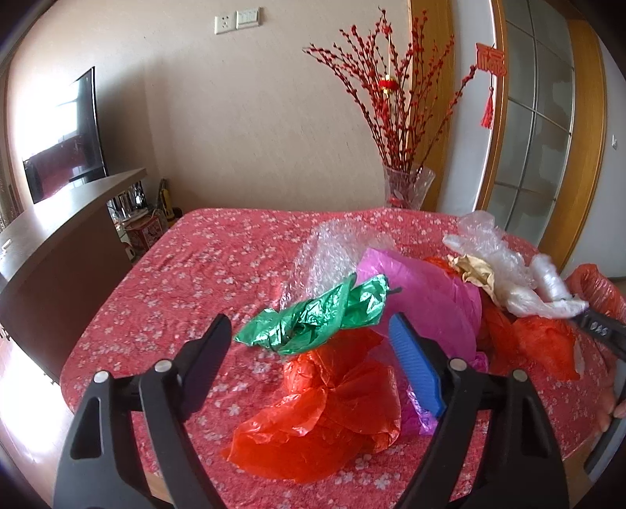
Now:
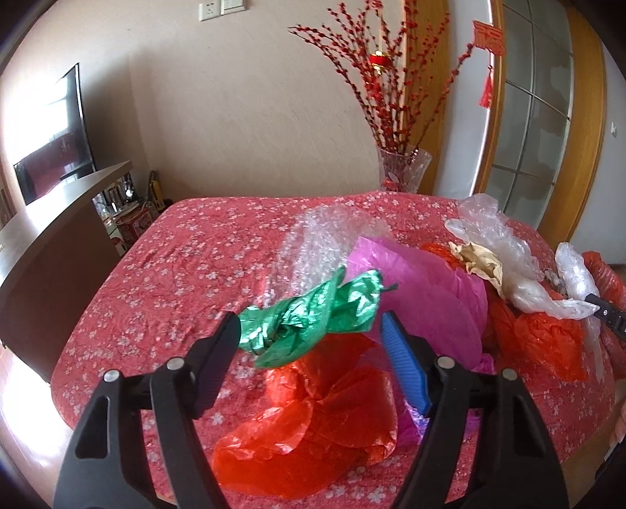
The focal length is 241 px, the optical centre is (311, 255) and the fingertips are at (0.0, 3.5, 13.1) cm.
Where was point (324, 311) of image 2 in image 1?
[338, 309]
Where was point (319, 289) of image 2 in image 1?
[333, 291]
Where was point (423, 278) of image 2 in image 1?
[423, 285]
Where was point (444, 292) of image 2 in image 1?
[442, 296]
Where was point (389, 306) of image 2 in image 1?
[394, 306]
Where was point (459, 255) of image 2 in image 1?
[456, 266]
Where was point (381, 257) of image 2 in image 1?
[387, 266]
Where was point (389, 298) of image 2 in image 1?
[394, 300]
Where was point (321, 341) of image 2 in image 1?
[334, 336]
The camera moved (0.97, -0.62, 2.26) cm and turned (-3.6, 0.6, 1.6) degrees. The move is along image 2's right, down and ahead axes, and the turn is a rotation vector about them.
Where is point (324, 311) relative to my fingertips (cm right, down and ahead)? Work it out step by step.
Match in image 1: (338, 309)
Lens distortion: small
With the camera's turn undone = (338, 309) rotated by (3.6, -0.6, -1.6) degrees = (336, 293)
Parallax in y = 293 - 311 = -18 px
Pixels from centre = 293 - 255 = 38 px
Depth = (focal length · move down - pixels from centre · move ahead) / parallax = (241 · (-0.62) - 38 · 2.26) / (-18) = (-149.42 - 85.88) / (-18) = -235.3 / (-18) = 13.1 cm
Right of the camera = (x - centre x) · depth / focal length = (324 - 311) · 13.1 / 241 = 0.7 cm
Down from the camera = (y - centre y) · depth / focal length = (311 - 255) · 13.1 / 241 = 3.0 cm
Offset = (right, down, depth) - fingertips = (0.7, 3.0, 13.1) - (0.0, 3.5, 13.1) = (0.7, -0.5, 0.0) cm
Between the fingers? yes
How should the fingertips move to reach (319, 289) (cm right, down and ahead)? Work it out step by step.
Match in image 1: (333, 291)
Lens distortion: small
With the camera's turn undone = (333, 291) rotated by (3.6, -0.6, -1.6) degrees = (331, 275)
Parallax in y = 275 - 289 = -14 px
Pixels from centre = 275 - 255 = 20 px
Depth = (focal length · move down - pixels from centre · move ahead) / parallax = (241 · (-0.62) - 20 · 2.26) / (-14) = (-149.42 - 45.2) / (-14) = -194.62 / (-14) = 13.9 cm
Right of the camera = (x - centre x) · depth / focal length = (319 - 311) · 13.9 / 241 = 0.5 cm
Down from the camera = (y - centre y) · depth / focal length = (289 - 255) · 13.9 / 241 = 2.0 cm
Offset = (right, down, depth) - fingertips = (0.5, 2.0, 13.9) - (0.0, 3.5, 13.1) = (0.5, -1.5, 0.8) cm
Between the fingers? maybe
